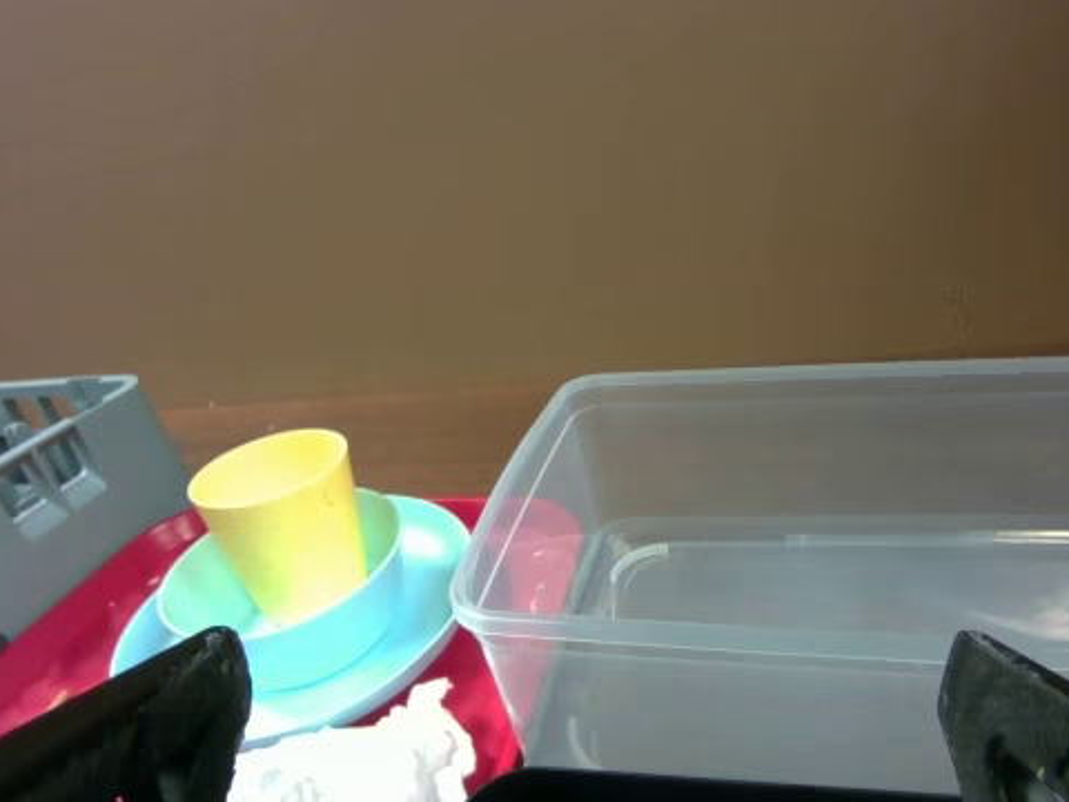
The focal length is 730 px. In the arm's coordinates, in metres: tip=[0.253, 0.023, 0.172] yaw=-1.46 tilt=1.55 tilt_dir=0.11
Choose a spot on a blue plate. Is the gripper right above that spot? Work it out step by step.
Blue plate: pixel (292, 711)
Spot straight below the gripper: below the image
Error right in the image ~ -0.160 m
Error up in the image ~ 0.158 m
Image right, in the arm's axes = (cos(yaw), sin(yaw)) = (cos(-1.46), sin(-1.46)) = (0.111, -0.994)
Image up, in the arm's axes = (-sin(yaw), cos(yaw)) = (0.994, 0.111)
Move = error right * image right + error up * image up = -0.160 * (0.111, -0.994) + 0.158 * (0.994, 0.111) = (0.139, 0.177) m
New position = tip + move = (0.253, 0.023) + (0.139, 0.177) = (0.392, 0.200) m
Distance to move = sqrt(0.139**2 + 0.177**2) = 0.225 m
Lined up (within 0.02 m)? 0.225 >= 0.02, so no
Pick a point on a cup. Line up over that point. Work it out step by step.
Cup: pixel (272, 491)
Spot straight below the gripper: below the image
Error right in the image ~ -0.176 m
Error up in the image ~ 0.232 m
Image right, in the arm's axes = (cos(yaw), sin(yaw)) = (cos(-1.46), sin(-1.46)) = (0.111, -0.994)
Image up, in the arm's axes = (-sin(yaw), cos(yaw)) = (0.994, 0.111)
Move = error right * image right + error up * image up = -0.176 * (0.111, -0.994) + 0.232 * (0.994, 0.111) = (0.211, 0.201) m
New position = tip + move = (0.253, 0.023) + (0.211, 0.201) = (0.464, 0.224) m
Distance to move = sqrt(0.211**2 + 0.201**2) = 0.291 m
Lined up before the move (within 0.02 m)? 0.291 >= 0.02, so no
